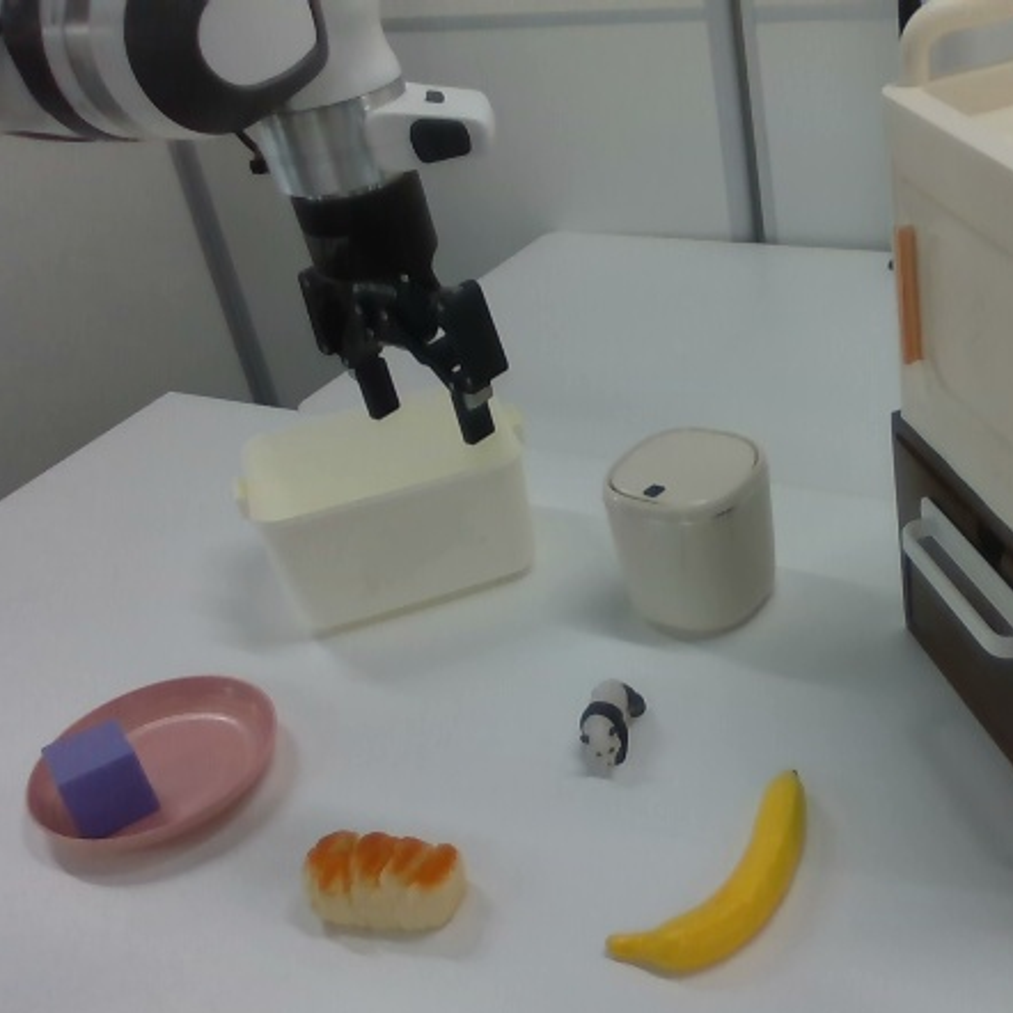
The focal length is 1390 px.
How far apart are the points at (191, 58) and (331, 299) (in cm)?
23.9
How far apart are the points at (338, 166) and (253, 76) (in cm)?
9.1
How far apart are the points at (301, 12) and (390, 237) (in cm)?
13.8
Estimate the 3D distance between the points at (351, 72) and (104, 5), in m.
0.135
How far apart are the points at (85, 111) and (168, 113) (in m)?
0.056
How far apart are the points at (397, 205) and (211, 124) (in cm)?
13.1
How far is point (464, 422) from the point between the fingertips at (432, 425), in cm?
5.2
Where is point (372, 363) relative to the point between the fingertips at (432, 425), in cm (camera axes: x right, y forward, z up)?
-4.0, 0.7, 4.1
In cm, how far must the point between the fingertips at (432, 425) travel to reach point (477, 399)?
6.1
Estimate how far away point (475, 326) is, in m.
0.818
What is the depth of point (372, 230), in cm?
79.2
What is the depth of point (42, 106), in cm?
70.2
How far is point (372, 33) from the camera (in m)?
0.757
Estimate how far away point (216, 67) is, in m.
0.662
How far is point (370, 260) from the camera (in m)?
0.800
